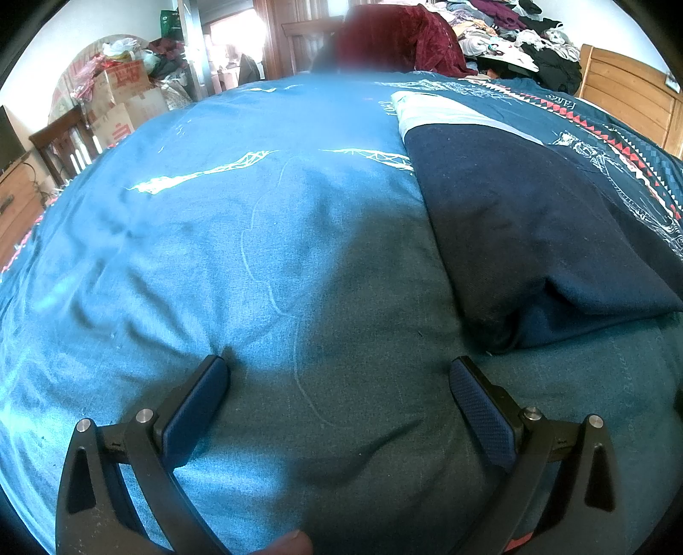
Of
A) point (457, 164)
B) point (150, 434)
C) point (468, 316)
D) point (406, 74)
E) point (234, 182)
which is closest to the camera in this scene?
point (150, 434)

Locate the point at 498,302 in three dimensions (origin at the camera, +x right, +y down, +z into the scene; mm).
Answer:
(61, 6, 89)

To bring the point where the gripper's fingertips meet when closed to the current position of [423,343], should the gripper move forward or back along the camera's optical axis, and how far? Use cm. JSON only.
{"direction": "back", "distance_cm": 2.7}

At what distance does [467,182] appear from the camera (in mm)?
136

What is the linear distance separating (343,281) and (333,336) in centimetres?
2.9

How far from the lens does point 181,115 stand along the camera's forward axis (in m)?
0.442

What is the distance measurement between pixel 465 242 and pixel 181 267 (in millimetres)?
159

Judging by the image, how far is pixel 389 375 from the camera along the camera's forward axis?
9.7 centimetres

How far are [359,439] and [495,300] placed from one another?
73 millimetres

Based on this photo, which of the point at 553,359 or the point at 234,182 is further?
the point at 234,182

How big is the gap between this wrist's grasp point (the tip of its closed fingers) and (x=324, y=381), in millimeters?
34

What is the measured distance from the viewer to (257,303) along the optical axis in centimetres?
12.0

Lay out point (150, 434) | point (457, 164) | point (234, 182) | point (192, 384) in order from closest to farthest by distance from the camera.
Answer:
point (150, 434)
point (192, 384)
point (457, 164)
point (234, 182)

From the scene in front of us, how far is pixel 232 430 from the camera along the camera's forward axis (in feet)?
0.280

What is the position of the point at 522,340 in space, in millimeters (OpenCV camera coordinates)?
(79, 23, 93)

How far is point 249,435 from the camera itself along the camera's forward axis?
0.277ft

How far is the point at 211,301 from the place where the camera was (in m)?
0.123

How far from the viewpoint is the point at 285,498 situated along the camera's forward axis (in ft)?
0.226

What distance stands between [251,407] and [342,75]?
3.294ft

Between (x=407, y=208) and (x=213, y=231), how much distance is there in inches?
4.99

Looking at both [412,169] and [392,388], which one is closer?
[392,388]

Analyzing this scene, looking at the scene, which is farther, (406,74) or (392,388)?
(406,74)

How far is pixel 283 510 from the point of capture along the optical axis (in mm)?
66

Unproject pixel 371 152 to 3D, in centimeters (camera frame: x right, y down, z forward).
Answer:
(2.9, -12.5, 22.1)

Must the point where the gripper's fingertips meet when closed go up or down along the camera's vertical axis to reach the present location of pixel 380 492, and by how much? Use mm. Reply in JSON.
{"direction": "down", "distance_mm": 35}

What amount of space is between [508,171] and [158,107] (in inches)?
77.57

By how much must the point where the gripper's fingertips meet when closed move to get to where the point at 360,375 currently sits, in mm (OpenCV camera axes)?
(8, -1, -33)
